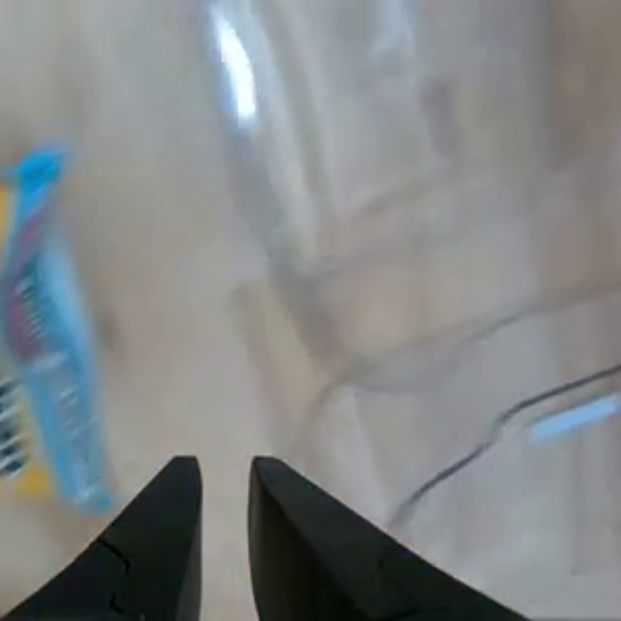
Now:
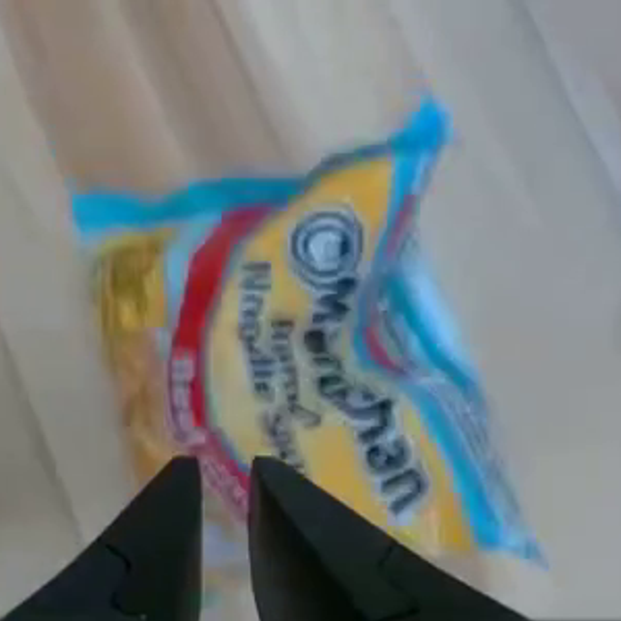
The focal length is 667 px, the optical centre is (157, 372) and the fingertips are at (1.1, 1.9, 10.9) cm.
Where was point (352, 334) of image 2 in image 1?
out of view
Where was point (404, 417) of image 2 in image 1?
[19, 398]
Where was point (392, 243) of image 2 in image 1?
[19, 250]
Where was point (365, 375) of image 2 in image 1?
out of view
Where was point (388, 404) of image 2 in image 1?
[8, 387]
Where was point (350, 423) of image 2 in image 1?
out of view
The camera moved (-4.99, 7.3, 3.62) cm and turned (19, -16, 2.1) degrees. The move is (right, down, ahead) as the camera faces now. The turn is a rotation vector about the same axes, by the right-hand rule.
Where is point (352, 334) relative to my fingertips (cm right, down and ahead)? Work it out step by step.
Match in image 1: out of view, so can't triangulate
Estimated depth ≈ 19.0 cm
Right of the camera = (x − centre x) × depth / focal length = (352 − 157) × 19.0 / 667 = 5.6 cm
Down from the camera = (y − centre y) × depth / focal length = (334 − 372) × 19.0 / 667 = -1.1 cm
Offset = (right, down, depth) − fingertips = (5.6, -1.1, 19.0) − (1.1, 1.9, 10.9) = (4.5, -3.0, 8.1) cm
Between the fingers? no
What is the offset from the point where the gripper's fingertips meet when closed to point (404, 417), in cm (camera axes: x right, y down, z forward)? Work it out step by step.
Match in image 1: (19, 398)
Lens distortion: small
Without the rotation = (19, 398) rotated by (-19, 16, -2.1) degrees = (211, 632)
Disparity in y = 632 − 417 = 215 px
Pixels from centre = 632 − 372 = 260 px
Depth = (focal length × move down − pixels from centre × move ahead) / disparity = (667 × 7.3 − 260 × 3.62) / 215 = (4869.1 − 941.2) / 215 = 3927.9 / 215 = 18.3 cm
Right of the camera = (x − centre x) × depth / focal length = (404 − 157) × 18.3 / 667 = 6.8 cm
Down from the camera = (y − centre y) × depth / focal length = (417 − 372) × 18.3 / 667 = 1.2 cm
Offset = (right, down, depth) − fingertips = (6.8, 1.2, 18.3) − (1.1, 1.9, 10.9) = (5.7, -0.7, 7.4) cm
Between the fingers? no
